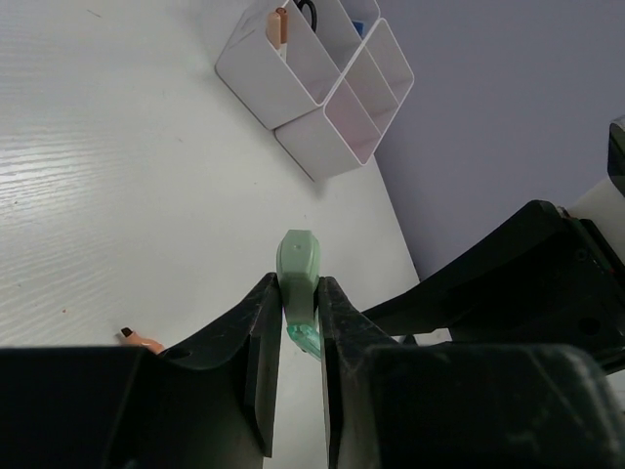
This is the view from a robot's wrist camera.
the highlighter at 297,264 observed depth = 5 inches
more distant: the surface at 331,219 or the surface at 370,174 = the surface at 370,174
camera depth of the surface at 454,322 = 9 inches
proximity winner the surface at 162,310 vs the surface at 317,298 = the surface at 317,298
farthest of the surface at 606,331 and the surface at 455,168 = the surface at 455,168
